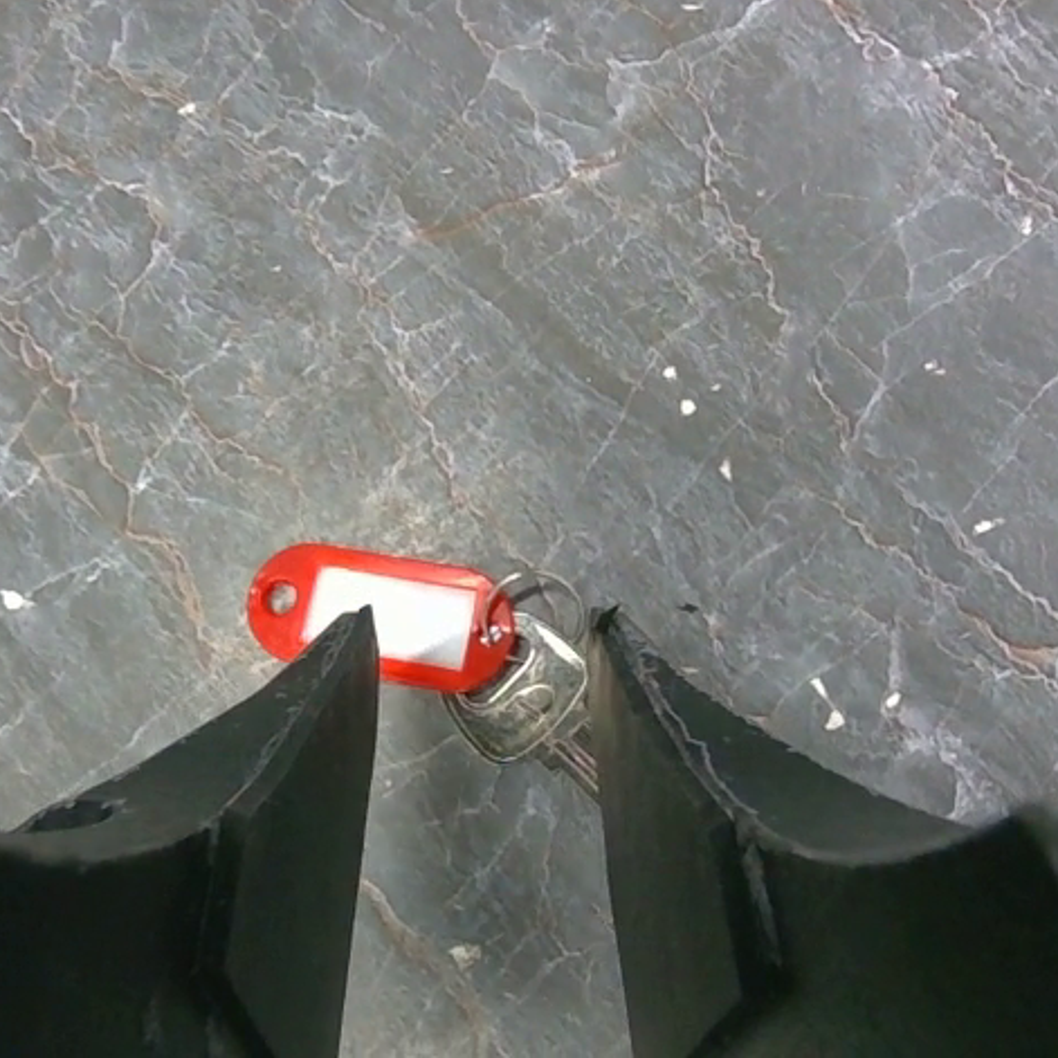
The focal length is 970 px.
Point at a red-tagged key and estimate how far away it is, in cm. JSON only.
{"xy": [439, 607], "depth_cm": 17.1}
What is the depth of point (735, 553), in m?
0.172
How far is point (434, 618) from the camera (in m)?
0.171
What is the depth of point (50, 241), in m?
0.199
